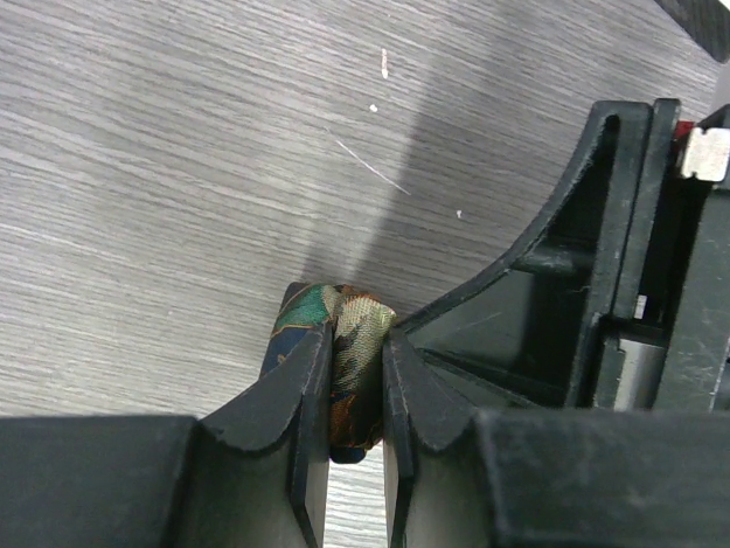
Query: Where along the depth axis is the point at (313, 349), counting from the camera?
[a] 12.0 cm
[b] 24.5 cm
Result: [a]
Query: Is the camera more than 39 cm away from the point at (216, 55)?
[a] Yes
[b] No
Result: [b]
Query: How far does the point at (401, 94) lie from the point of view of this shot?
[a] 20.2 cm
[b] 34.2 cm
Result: [a]
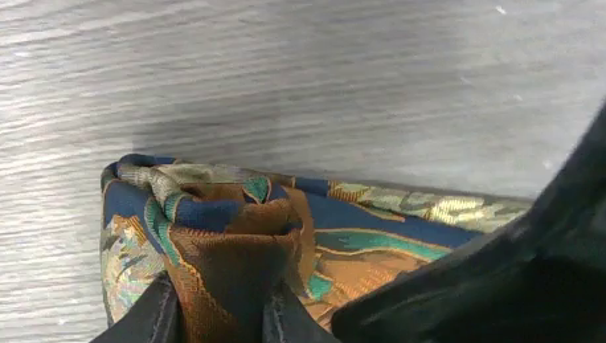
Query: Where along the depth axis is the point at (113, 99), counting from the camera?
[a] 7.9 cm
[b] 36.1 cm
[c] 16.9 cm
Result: [c]
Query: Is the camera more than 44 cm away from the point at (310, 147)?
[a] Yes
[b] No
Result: [b]
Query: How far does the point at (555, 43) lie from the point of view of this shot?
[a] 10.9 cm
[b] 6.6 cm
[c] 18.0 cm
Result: [c]
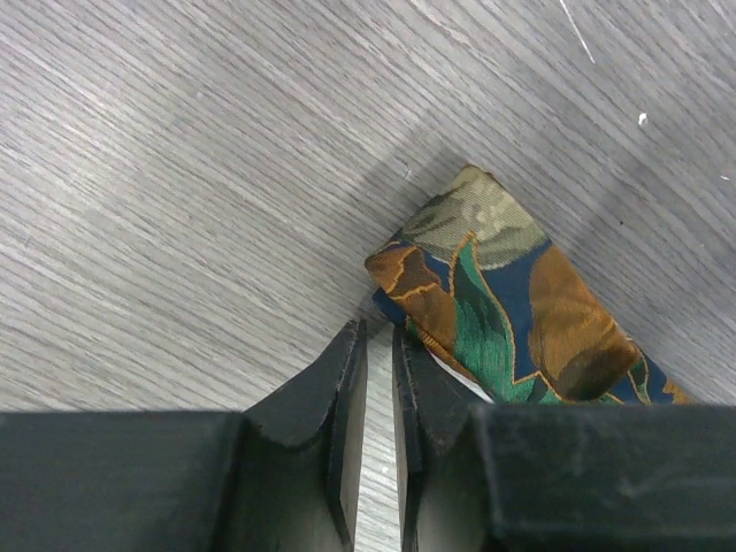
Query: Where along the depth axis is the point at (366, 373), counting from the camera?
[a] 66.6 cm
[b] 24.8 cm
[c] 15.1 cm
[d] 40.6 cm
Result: [c]
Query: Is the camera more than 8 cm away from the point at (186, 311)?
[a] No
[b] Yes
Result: [b]
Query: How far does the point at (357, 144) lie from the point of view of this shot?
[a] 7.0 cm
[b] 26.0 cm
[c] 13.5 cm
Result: [c]
